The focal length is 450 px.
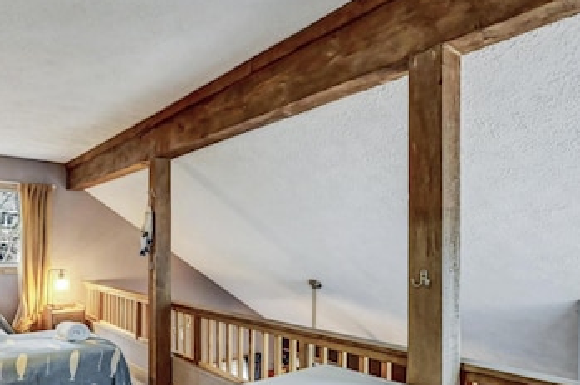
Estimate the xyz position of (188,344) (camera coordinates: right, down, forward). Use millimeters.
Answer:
(-907, 1357, 3815)

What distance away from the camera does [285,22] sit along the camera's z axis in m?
2.28

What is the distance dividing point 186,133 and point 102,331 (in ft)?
9.94

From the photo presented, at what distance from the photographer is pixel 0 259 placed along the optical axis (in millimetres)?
5125

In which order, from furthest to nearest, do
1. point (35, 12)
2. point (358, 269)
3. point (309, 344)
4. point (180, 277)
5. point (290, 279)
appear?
point (180, 277) → point (290, 279) → point (358, 269) → point (309, 344) → point (35, 12)

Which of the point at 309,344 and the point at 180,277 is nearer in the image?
the point at 309,344

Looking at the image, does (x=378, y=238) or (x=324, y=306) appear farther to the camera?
(x=324, y=306)

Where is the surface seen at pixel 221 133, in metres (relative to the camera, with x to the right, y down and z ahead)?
(-0.45, -0.36, 2.98)

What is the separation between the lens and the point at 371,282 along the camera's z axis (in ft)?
12.6

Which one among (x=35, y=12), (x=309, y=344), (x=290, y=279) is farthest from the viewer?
(x=290, y=279)

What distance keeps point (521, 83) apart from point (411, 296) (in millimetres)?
978

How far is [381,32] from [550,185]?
1085mm

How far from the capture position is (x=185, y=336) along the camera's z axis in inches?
150

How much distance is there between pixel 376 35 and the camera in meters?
2.05

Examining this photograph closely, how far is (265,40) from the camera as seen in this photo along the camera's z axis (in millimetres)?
2462

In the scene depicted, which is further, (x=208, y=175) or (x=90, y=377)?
(x=208, y=175)

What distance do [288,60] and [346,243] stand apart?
159 centimetres

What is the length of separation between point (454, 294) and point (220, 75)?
1931 mm

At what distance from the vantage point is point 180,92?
3.18m

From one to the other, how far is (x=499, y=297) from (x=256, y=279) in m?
2.83

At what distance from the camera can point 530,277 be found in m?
2.82

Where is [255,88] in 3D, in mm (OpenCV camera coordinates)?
(-211, -574, 2673)

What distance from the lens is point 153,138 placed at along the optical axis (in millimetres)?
3705
